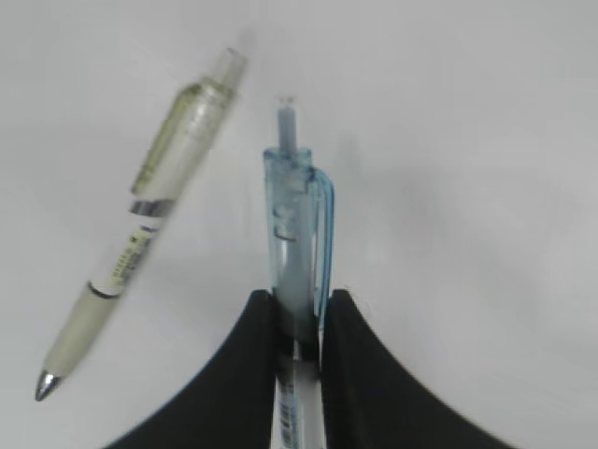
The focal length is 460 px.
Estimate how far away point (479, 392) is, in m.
0.185
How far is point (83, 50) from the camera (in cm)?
15.5
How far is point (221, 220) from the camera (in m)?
0.169
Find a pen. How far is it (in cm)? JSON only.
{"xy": [192, 123], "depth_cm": 15.1}
